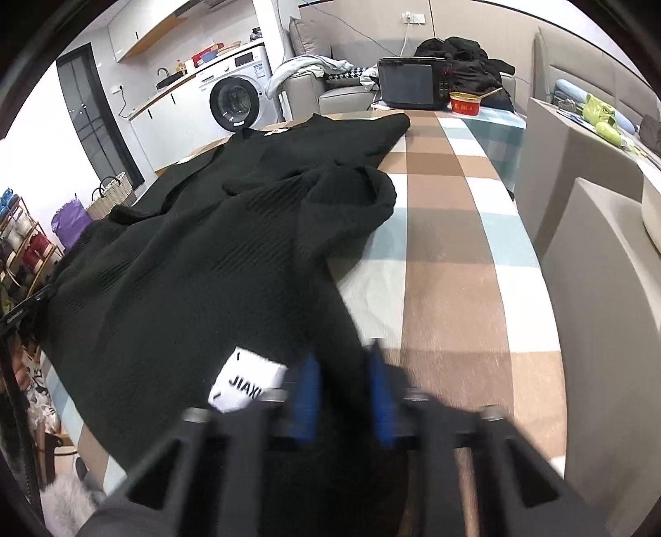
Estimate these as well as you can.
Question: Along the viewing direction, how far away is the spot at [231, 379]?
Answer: 13 centimetres

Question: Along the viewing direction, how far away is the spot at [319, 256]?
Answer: 16 centimetres

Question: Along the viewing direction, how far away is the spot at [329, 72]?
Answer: 115 centimetres

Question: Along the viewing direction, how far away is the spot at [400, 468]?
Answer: 9 centimetres

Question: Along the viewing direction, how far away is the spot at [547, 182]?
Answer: 39 centimetres

